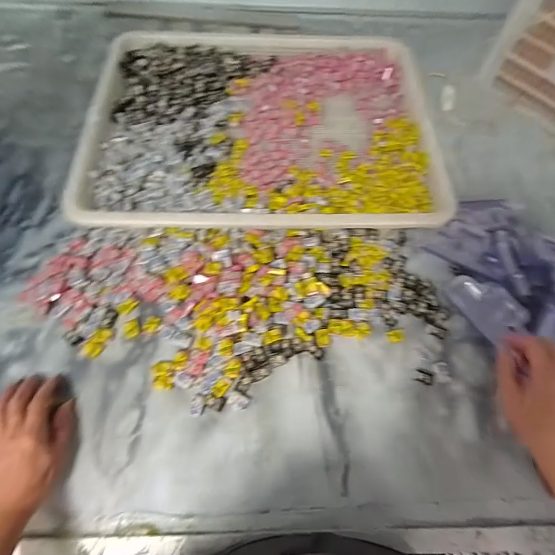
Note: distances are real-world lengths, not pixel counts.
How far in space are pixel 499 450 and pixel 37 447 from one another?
0.601 metres

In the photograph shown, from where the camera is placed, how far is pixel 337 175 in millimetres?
592

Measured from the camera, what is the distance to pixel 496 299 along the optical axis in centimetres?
50.9

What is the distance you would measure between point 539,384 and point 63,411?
587mm

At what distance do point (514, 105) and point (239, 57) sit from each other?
63.3 centimetres

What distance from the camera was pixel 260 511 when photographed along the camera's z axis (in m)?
0.408

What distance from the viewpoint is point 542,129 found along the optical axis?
69.2 cm

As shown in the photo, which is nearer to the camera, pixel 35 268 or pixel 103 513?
pixel 103 513

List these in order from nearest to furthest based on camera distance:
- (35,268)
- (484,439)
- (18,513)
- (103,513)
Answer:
1. (18,513)
2. (103,513)
3. (484,439)
4. (35,268)

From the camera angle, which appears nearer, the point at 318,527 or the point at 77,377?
the point at 318,527

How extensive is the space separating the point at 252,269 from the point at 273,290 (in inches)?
1.81

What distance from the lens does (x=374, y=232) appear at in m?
0.572

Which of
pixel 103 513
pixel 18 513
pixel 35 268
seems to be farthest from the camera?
pixel 35 268

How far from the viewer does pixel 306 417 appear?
457 mm

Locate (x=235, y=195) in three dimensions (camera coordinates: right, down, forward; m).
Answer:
(-0.072, -0.143, 0.559)

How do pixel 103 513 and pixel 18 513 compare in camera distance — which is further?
pixel 103 513

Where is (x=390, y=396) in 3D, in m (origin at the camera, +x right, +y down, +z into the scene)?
(0.164, 0.172, 0.466)

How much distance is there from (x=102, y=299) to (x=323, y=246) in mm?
364

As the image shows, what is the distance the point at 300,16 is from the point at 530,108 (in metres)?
0.620

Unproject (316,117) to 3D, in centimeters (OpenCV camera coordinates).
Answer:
(8.1, -32.8, 65.1)

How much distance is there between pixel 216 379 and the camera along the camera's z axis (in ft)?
1.543

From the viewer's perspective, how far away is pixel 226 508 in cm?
41.1

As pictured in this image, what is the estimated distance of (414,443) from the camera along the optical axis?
443 mm
